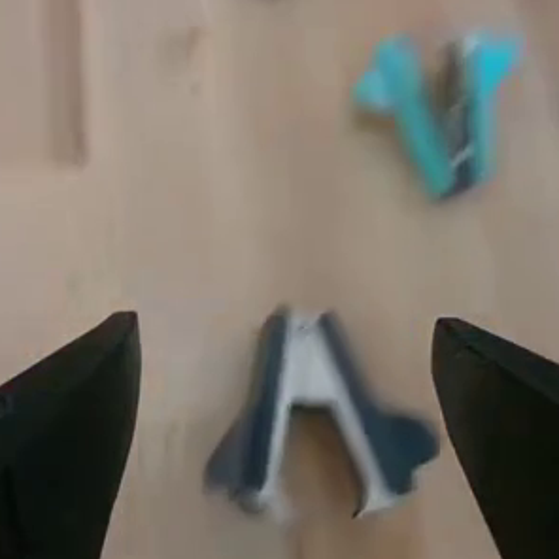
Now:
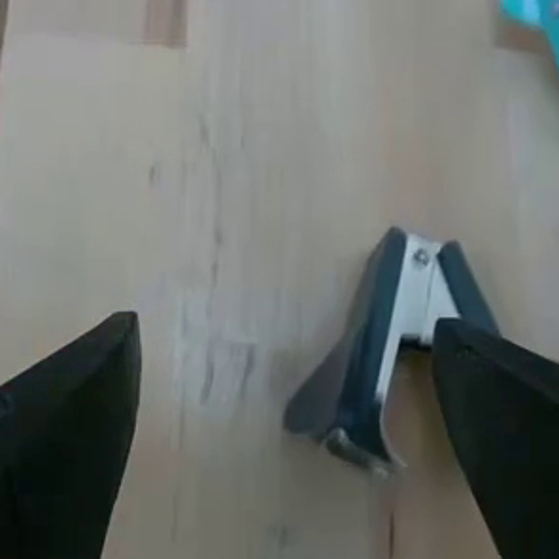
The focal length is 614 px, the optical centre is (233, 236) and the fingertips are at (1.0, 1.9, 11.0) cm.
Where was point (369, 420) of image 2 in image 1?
[272, 477]
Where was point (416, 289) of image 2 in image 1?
[300, 358]
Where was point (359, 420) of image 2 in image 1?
[264, 477]
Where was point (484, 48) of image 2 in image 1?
[343, 133]
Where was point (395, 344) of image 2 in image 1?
[287, 408]
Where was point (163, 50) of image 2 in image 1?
[70, 170]
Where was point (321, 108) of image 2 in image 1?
[211, 205]
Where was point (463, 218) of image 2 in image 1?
[338, 287]
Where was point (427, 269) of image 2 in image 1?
[309, 338]
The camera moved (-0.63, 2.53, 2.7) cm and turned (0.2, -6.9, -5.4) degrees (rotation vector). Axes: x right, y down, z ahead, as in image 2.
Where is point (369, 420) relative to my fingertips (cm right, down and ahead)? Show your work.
In image 1: (272, 477)
Lens distortion: small
Without the rotation = (272, 477) rotated by (-0.2, 6.9, 5.4) degrees = (324, 489)
Parallax in y = 489 - 420 = 69 px
Pixels from centre = 489 - 236 = 253 px
Depth = (focal length * move down - pixels from centre * move ahead) / parallax = (614 * 2.53 - 253 * 2.7) / 69 = (1553.42 - 683.1) / 69 = 870.32 / 69 = 12.6 cm
Right of the camera = (x - centre x) * depth / focal length = (369 - 233) * 12.6 / 614 = 2.8 cm
Down from the camera = (y - centre y) * depth / focal length = (420 - 236) * 12.6 / 614 = 3.8 cm
Offset = (right, down, depth) - fingertips = (2.8, 3.8, 12.6) - (1.0, 1.9, 11.0) = (1.8, 1.9, 1.6) cm
Between the fingers? no
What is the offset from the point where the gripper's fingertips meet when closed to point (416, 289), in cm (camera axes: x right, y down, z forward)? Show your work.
In image 1: (300, 358)
Lens distortion: small
Without the rotation = (300, 358) rotated by (-0.2, 6.9, 5.4) degrees = (364, 372)
Parallax in y = 372 - 289 = 83 px
Pixels from centre = 372 - 236 = 136 px
Depth = (focal length * move down - pixels from centre * move ahead) / parallax = (614 * 2.53 - 136 * 2.7) / 83 = (1553.42 - 367.2) / 83 = 1186.22 / 83 = 14.3 cm
Right of the camera = (x - centre x) * depth / focal length = (416 - 233) * 14.3 / 614 = 4.3 cm
Down from the camera = (y - centre y) * depth / focal length = (289 - 236) * 14.3 / 614 = 1.2 cm
Offset = (right, down, depth) - fingertips = (4.3, 1.2, 14.3) - (1.0, 1.9, 11.0) = (3.3, -0.7, 3.3) cm
Between the fingers? no
